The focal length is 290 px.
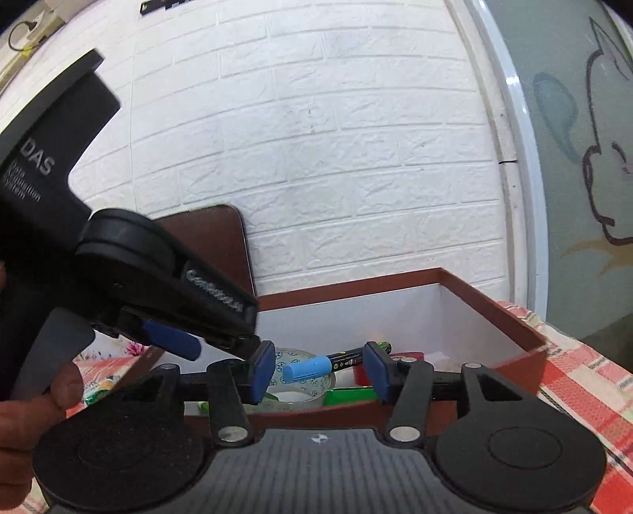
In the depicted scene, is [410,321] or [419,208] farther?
[419,208]

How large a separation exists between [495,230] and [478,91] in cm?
29.4

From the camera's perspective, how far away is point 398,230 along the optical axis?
49.2 centimetres

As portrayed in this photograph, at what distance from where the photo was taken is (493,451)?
44 mm

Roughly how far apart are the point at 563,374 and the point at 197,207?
1.810 feet

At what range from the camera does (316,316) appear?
31.7cm

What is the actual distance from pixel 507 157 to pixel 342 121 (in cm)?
33.2

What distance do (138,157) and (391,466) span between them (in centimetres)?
60.0

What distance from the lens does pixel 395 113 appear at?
1.495 ft

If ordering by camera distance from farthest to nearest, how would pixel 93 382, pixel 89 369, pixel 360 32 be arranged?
1. pixel 360 32
2. pixel 89 369
3. pixel 93 382

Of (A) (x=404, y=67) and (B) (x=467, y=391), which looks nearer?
(B) (x=467, y=391)

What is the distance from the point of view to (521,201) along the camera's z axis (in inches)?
18.56

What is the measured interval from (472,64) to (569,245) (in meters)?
0.452

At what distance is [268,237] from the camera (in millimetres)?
483

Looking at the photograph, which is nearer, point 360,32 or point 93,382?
point 93,382

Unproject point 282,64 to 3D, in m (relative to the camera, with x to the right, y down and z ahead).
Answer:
(-0.072, -0.388, 0.430)

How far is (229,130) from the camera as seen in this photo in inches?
17.68

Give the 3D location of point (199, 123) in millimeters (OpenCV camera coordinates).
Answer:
(-219, -277, 443)

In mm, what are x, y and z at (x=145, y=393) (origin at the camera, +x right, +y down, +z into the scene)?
(-53, 35, 72)

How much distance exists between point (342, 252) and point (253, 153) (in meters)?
0.230

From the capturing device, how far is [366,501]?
3.8cm

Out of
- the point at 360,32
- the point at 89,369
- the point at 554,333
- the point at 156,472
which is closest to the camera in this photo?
the point at 156,472

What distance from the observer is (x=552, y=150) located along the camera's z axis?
0.448 m
